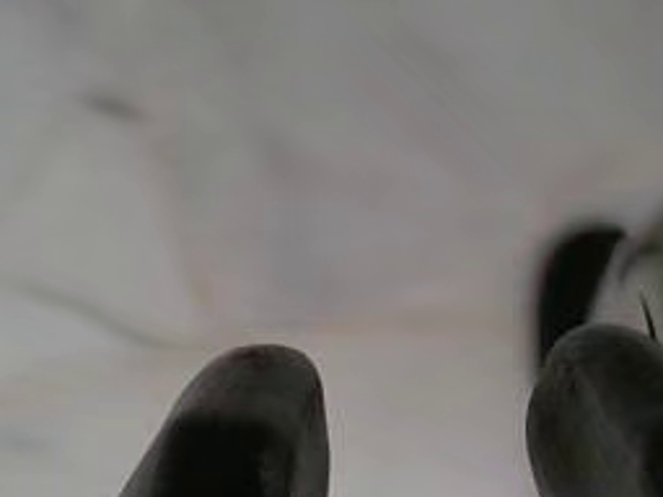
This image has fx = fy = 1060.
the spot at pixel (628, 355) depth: 89 millimeters
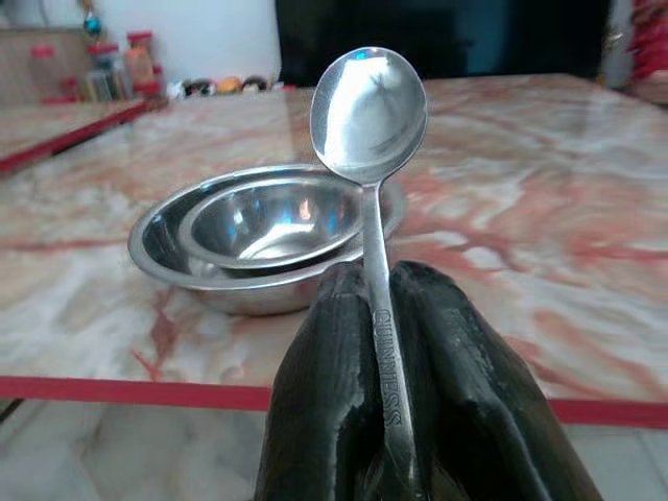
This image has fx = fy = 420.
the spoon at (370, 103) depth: 137 millimeters
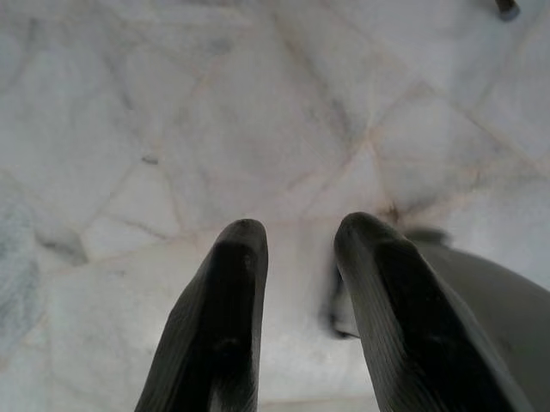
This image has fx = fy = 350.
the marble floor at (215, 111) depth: 678 millimeters
